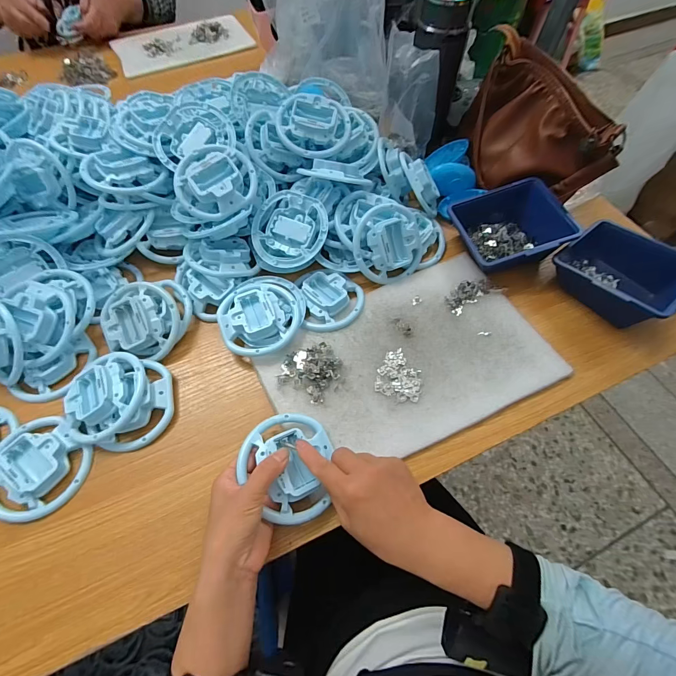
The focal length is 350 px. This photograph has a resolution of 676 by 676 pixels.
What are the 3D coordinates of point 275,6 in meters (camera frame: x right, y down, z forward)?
(-0.098, -0.520, 0.552)

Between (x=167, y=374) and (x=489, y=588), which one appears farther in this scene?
(x=167, y=374)

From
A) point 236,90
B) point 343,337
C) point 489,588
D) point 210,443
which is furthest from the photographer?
point 236,90

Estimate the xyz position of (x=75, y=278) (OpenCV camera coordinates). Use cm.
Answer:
(-33.6, -7.7, 45.1)

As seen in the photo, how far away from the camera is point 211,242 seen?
1.562 ft

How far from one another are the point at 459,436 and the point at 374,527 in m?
0.158

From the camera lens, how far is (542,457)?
103.4 cm

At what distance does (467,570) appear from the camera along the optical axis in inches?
10.81

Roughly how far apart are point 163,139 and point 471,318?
1.543 feet

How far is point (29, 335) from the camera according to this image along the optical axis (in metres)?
0.395

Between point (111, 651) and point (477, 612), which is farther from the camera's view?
point (111, 651)

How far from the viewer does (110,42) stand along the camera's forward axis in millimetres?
797

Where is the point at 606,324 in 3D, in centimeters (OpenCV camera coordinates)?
(34.6, -1.8, 45.3)

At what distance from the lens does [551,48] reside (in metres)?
0.517

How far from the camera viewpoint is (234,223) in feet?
1.506

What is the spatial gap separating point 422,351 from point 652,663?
0.302 meters

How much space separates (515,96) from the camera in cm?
49.2

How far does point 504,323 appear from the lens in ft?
1.489

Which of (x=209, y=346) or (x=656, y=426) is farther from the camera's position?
(x=656, y=426)

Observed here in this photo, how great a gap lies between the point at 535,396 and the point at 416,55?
47.4 cm

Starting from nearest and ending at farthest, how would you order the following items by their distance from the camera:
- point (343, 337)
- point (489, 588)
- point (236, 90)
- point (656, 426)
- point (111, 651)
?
point (489, 588) → point (343, 337) → point (236, 90) → point (111, 651) → point (656, 426)

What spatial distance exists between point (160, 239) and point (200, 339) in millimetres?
161

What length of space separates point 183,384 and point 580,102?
0.616m
